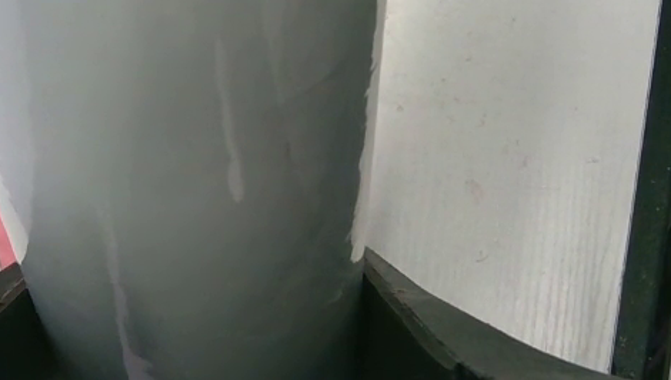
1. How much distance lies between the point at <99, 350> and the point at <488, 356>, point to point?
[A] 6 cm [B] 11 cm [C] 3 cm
A
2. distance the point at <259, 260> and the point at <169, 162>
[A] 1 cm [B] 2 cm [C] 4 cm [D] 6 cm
B
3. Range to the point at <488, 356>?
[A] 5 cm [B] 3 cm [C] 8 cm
C
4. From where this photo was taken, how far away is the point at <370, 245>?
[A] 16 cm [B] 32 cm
B
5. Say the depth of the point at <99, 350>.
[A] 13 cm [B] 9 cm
B
